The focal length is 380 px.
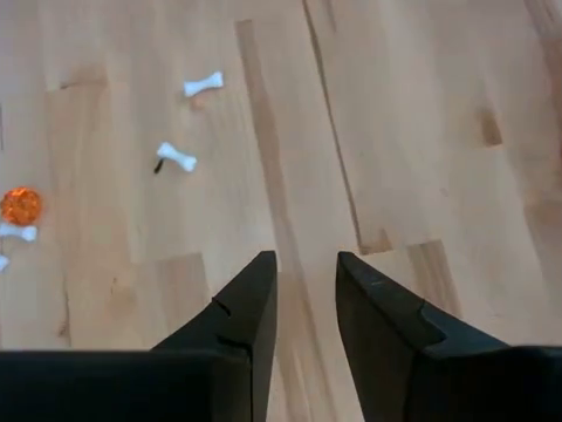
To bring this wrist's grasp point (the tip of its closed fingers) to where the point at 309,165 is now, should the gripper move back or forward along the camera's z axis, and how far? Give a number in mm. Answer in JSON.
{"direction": "forward", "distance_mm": 108}

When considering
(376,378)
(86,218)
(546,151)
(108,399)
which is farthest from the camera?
(86,218)

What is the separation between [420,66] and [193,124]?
13.6cm

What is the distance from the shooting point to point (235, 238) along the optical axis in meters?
0.22

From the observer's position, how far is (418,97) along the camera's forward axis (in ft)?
0.70

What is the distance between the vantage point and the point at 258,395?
0.07 m

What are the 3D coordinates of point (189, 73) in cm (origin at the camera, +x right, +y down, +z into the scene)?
(-5.7, -8.5, 23.4)

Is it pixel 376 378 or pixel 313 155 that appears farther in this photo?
pixel 313 155

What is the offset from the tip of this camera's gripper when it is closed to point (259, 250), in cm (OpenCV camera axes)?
(-2.1, 0.4, 10.5)

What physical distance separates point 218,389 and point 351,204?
18.2 cm

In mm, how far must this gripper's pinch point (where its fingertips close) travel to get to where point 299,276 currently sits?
102

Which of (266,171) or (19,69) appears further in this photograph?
(19,69)

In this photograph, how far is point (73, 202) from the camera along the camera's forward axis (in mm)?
233

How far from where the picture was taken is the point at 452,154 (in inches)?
8.18

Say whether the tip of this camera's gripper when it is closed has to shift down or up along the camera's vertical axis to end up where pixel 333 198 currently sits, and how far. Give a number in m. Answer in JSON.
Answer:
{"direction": "up", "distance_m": 0.025}

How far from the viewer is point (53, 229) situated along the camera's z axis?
0.23 metres

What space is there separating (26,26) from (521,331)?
0.35 m

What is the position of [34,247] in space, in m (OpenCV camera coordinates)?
(-0.152, 0.023, 0.232)

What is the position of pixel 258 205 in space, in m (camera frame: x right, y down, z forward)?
(-0.013, -0.003, 0.218)

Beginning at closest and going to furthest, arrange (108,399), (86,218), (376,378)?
1. (108,399)
2. (376,378)
3. (86,218)

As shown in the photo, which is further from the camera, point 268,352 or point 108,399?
point 268,352

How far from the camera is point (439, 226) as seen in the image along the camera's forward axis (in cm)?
20.4

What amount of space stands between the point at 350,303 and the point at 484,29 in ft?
0.66

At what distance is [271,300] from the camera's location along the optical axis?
3.18 inches

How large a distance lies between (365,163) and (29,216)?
20.4 centimetres

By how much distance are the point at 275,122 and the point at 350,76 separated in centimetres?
5.1

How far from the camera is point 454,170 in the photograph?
0.21 meters
